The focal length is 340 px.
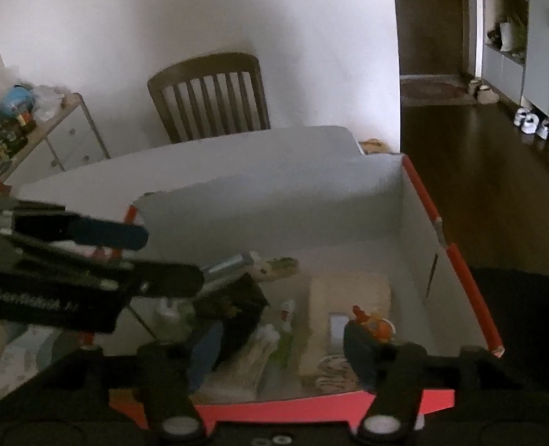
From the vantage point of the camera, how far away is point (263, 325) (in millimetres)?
281

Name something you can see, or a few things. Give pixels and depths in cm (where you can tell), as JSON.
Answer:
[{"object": "small orange toy", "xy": [375, 324]}, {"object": "black packet", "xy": [236, 306], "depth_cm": 26.8}, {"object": "box", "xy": [416, 271], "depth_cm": 30.5}, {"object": "wooden board", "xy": [350, 297], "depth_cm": 28.7}]

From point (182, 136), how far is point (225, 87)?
0.278 metres

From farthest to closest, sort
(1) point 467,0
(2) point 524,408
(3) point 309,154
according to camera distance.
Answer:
(1) point 467,0 → (3) point 309,154 → (2) point 524,408

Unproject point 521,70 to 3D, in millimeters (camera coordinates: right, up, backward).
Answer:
(1700, 1110, -1737)

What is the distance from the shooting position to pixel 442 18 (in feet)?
7.240

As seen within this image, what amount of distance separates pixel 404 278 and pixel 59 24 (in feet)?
4.834

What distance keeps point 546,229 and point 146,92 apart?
1857mm

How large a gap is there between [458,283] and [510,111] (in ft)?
8.583

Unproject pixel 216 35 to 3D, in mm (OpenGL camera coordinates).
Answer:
(-210, 681, -1088)

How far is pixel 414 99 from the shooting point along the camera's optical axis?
2270 mm

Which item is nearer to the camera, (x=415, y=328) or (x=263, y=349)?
(x=263, y=349)

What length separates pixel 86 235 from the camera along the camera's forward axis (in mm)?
200

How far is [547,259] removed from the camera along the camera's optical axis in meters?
1.099

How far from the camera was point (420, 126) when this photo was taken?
2.012m

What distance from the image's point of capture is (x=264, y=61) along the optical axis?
1160 millimetres

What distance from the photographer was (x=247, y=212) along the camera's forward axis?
1.125 feet

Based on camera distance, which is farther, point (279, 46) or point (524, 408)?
point (279, 46)
